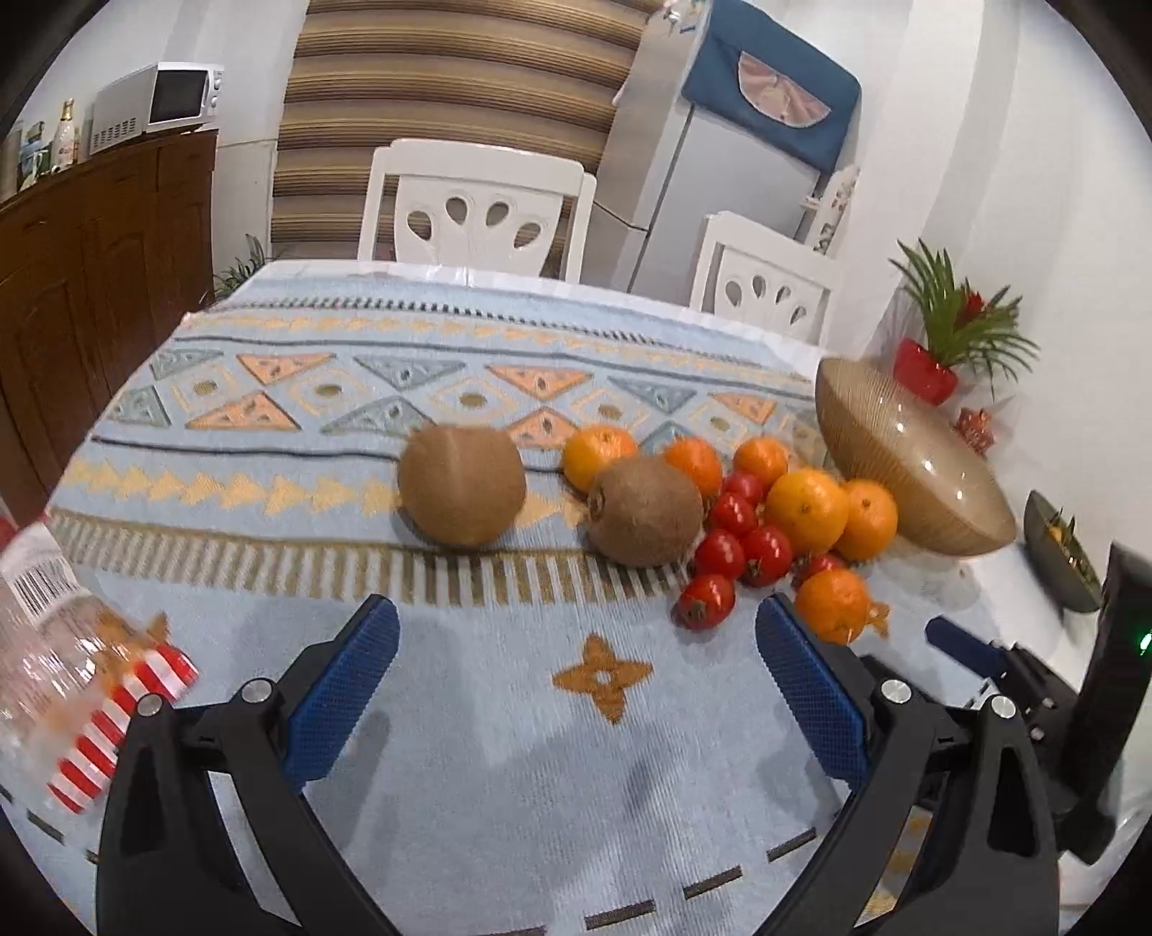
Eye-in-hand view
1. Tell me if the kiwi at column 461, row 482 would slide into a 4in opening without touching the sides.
yes
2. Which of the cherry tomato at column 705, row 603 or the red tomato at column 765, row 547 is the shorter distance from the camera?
the cherry tomato
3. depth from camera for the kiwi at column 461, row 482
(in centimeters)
18.3cm
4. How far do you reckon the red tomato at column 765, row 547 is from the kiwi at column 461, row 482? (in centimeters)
16.1cm
